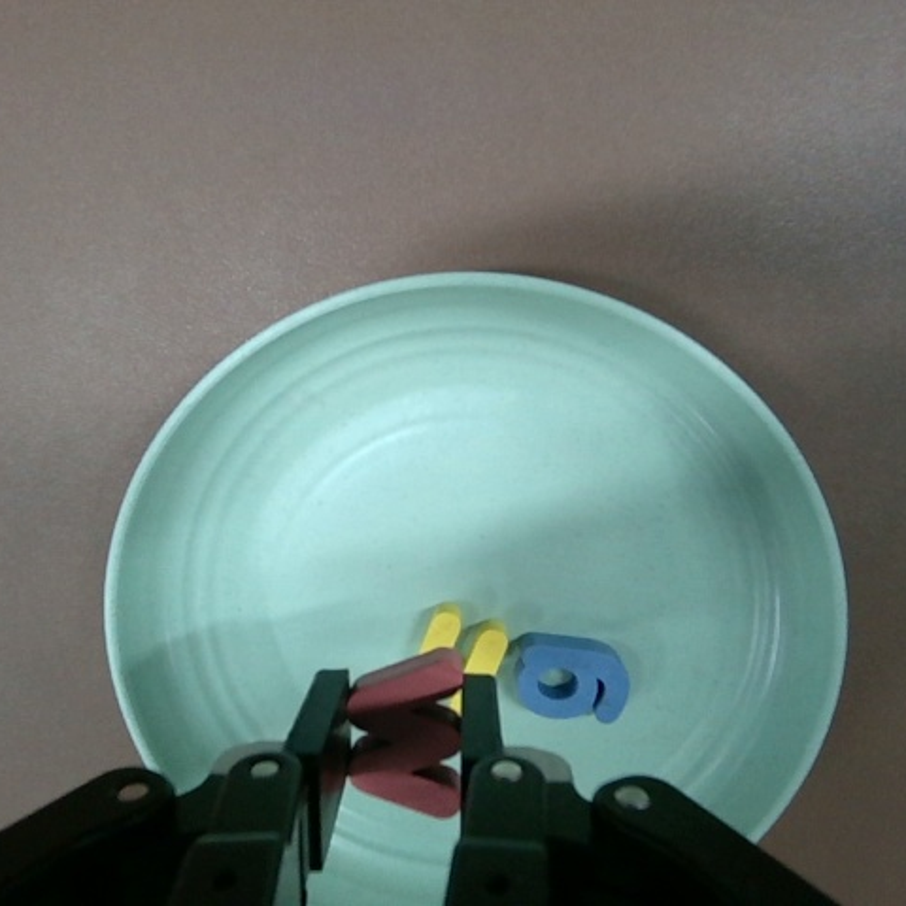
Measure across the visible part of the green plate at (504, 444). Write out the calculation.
Physical size ≈ 18.7 cm
Edge pixels: (122, 512), (842, 574)
Apparent size = √((842 − 122)² + (574 − 512)²) = 723 px
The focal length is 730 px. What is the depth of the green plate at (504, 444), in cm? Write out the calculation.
Distance = focal length × physical size / apparent size = 730 × 18.7 / 723 = 18.9 cm
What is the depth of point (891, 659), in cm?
22.1
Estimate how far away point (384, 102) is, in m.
0.193
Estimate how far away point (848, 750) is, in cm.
22.9
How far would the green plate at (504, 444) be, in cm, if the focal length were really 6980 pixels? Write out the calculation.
Distance = focal length × physical size / apparent size = 6980 × 18.7 / 723 = 180.5 cm
